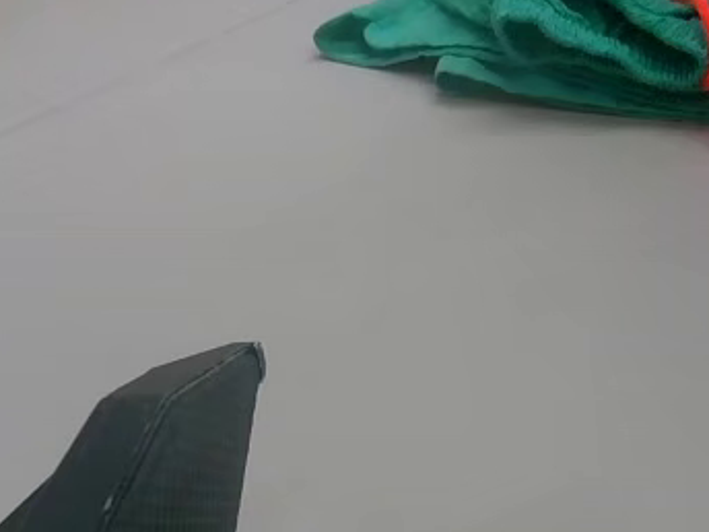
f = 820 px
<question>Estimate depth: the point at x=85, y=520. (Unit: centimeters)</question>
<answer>6.3</answer>
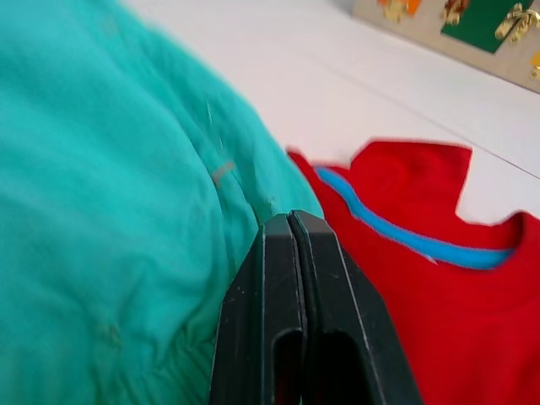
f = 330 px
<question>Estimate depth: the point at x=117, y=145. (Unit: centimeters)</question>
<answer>11.5</answer>
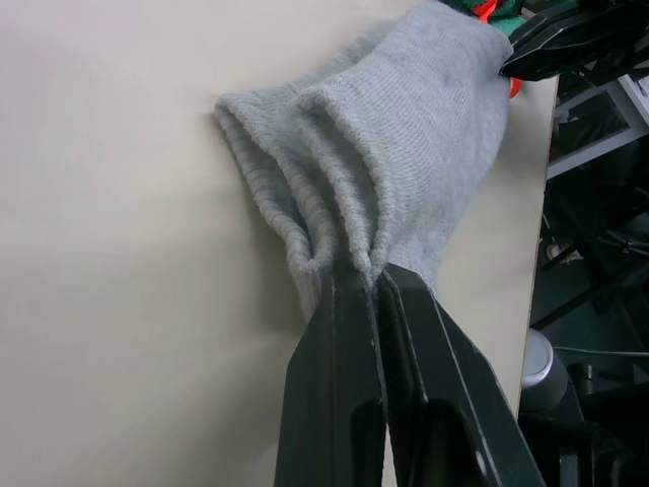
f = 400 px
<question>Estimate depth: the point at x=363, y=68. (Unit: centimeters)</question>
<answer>11.6</answer>
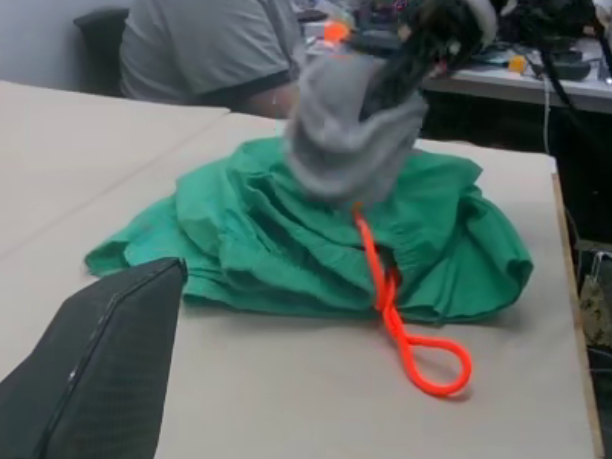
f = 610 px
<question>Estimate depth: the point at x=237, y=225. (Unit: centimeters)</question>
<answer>39.3</answer>
